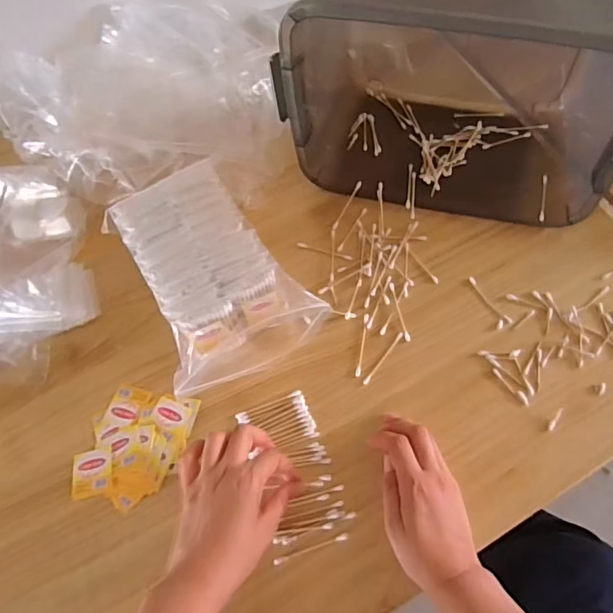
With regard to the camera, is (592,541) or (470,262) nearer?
(592,541)

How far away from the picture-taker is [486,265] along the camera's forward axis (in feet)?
1.870

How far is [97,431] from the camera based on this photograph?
57.2 cm

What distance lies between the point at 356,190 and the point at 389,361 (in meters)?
0.227

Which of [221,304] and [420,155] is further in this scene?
[420,155]

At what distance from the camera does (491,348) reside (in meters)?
0.532

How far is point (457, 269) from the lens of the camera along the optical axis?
1.880ft

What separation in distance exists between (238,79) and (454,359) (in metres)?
0.454

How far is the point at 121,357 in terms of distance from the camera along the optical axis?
23.58 inches

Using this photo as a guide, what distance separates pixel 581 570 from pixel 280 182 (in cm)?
52.9

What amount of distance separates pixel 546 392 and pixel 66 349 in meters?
0.539

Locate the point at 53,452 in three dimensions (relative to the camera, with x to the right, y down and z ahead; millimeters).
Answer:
(-257, 146, 569)

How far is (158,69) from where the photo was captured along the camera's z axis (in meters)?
0.660

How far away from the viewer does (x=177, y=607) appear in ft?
1.295

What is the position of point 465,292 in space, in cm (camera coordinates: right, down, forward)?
(19.3, -2.0, 56.2)

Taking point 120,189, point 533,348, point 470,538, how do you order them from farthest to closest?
point 120,189 > point 533,348 > point 470,538

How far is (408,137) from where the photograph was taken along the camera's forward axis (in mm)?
645

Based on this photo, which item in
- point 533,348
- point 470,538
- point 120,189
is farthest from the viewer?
point 120,189

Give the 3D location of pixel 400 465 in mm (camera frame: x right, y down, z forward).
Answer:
(89, 141, 451)

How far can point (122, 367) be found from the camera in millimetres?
594

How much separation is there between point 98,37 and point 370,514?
722mm

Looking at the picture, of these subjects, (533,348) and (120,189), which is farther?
(120,189)

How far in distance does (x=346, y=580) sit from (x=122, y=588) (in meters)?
0.212
